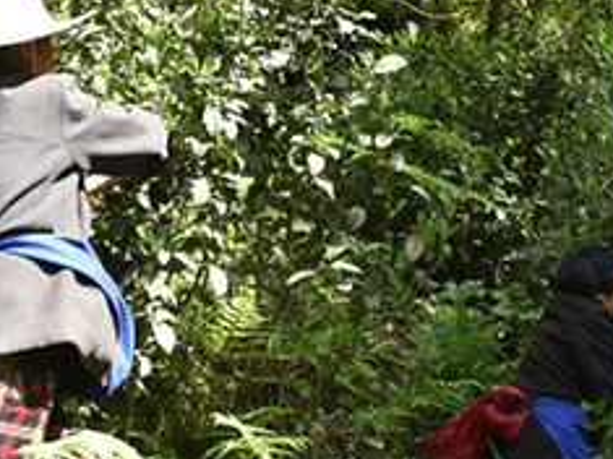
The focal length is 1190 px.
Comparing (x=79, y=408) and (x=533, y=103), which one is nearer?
(x=79, y=408)

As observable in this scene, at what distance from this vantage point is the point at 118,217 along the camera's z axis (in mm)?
4426

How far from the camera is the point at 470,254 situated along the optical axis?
657 cm

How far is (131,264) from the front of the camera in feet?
14.4

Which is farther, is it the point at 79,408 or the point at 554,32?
the point at 554,32

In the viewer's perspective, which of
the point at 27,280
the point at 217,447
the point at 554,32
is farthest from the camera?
the point at 554,32

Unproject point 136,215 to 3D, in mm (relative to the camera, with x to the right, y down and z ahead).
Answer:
(-606, -58, 4402)

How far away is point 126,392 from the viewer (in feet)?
15.2

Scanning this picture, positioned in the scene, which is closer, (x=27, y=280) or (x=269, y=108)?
(x=27, y=280)

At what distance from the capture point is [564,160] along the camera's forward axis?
5.66m

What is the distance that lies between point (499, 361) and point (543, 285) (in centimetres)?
43

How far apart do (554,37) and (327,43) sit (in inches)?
130

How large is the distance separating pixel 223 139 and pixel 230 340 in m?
0.99

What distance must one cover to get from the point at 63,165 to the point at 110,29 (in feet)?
3.10

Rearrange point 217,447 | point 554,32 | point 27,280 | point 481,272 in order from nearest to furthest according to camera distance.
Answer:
point 27,280, point 217,447, point 481,272, point 554,32

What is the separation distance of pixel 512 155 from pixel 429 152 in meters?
0.90

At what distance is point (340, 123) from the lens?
15.5 ft

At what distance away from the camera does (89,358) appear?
3.71 meters

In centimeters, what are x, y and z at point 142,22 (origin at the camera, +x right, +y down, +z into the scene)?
(-60, -77, 441)

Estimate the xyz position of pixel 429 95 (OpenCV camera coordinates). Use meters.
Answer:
(0.73, -0.80, 7.04)

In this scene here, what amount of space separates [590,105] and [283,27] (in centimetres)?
188

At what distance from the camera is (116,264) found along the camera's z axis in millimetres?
4436

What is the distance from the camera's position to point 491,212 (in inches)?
251
